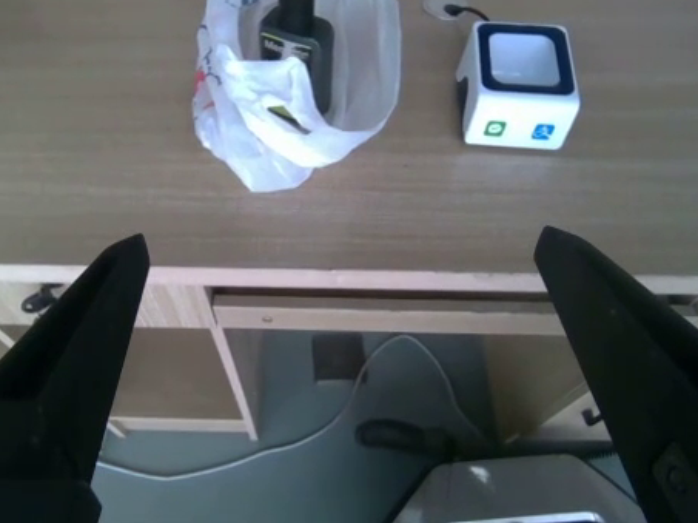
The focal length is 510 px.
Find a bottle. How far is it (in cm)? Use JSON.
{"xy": [295, 31], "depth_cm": 43.2}
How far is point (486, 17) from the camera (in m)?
0.61
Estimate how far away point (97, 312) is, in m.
0.10
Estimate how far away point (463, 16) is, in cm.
62.0
